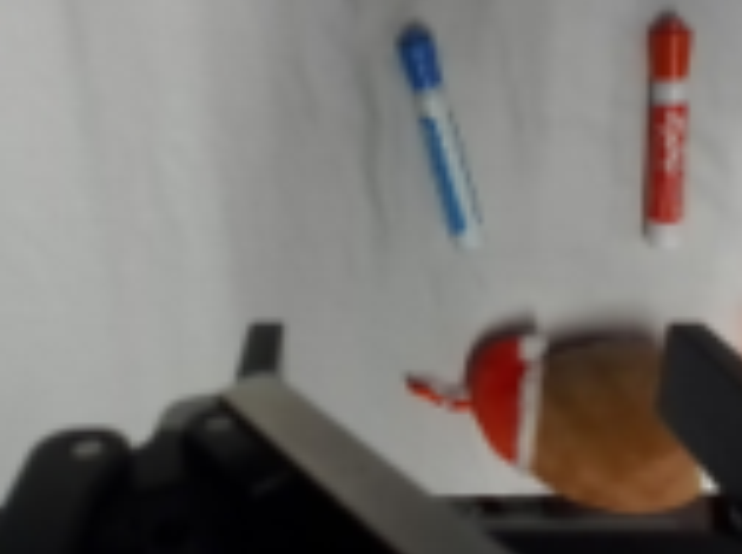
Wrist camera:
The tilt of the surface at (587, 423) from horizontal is 47°.
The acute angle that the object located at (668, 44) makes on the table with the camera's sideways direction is 84°.
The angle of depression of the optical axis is 65°.
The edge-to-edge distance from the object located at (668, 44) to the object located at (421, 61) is 93 millimeters.
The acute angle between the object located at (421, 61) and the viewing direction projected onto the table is 14°.
